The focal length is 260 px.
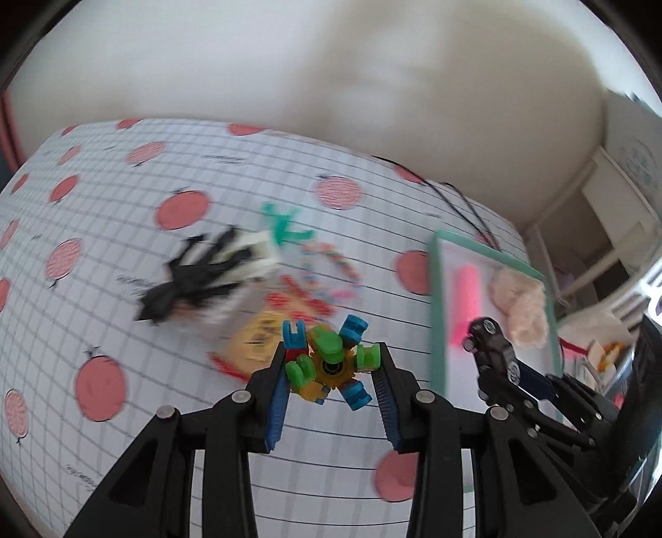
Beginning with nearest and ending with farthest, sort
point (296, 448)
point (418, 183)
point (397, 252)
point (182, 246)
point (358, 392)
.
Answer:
point (358, 392) → point (296, 448) → point (182, 246) → point (397, 252) → point (418, 183)

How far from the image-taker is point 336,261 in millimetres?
240

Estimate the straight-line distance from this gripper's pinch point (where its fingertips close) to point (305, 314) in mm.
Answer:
64

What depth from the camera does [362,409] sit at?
0.604 ft

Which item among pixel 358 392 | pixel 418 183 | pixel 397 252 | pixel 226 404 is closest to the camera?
pixel 226 404

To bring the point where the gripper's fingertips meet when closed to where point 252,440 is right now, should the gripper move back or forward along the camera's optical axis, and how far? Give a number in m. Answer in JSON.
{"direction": "back", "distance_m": 0.071}

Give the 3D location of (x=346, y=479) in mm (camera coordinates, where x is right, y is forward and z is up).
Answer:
(14, 155, -152)

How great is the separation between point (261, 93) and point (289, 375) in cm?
44.8

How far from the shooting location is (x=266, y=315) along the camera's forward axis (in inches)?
6.99

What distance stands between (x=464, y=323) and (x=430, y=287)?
53mm

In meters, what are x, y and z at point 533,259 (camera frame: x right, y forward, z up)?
(0.408, 0.382, 0.049)

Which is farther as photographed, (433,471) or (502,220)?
(502,220)

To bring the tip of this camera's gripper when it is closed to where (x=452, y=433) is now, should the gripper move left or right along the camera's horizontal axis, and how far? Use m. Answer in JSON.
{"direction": "right", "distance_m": 0.034}

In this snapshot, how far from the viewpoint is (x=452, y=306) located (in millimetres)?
247

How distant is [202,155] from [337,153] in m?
0.190

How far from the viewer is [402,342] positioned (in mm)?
218

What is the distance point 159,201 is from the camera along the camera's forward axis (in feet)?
0.743

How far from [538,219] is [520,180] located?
3.84 inches

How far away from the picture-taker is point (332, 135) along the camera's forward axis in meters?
0.390

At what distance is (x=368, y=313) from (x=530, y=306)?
0.199m

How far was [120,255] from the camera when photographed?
187mm

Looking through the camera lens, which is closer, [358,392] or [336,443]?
[358,392]

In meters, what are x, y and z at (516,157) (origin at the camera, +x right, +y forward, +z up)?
(0.306, 0.290, 0.206)

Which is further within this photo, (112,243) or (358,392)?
(112,243)

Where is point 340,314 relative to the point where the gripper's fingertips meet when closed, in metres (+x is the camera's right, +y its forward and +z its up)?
(0.010, 0.085, 0.009)

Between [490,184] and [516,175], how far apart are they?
0.054m

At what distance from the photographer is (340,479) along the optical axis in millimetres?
155
